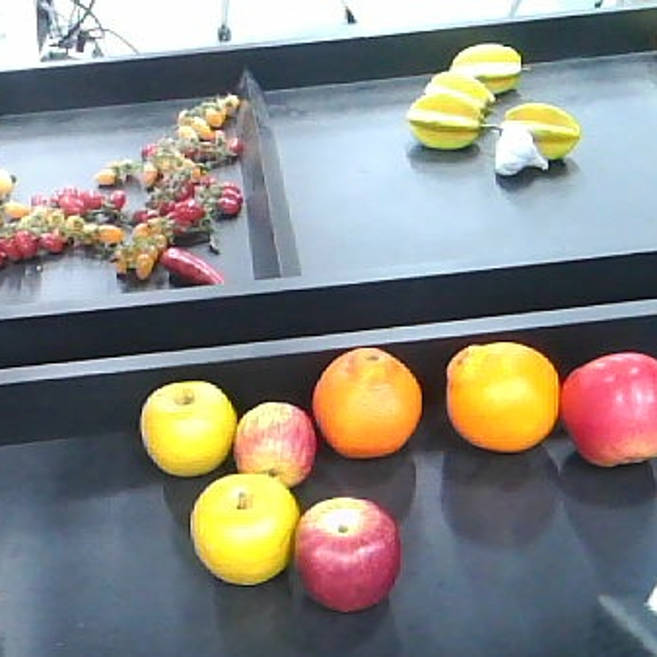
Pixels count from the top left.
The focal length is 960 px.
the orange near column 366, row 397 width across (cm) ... 8.7
